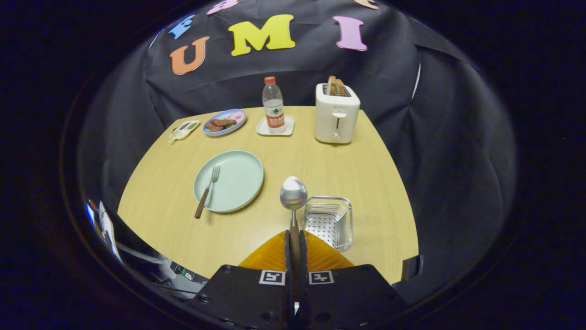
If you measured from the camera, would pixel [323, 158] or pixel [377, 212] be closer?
Pixel [377, 212]
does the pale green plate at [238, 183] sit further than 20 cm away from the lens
Yes
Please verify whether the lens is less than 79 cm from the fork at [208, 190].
Yes
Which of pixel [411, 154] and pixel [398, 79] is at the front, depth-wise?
Pixel [398, 79]
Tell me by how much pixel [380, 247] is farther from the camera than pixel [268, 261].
Around 15.1 cm
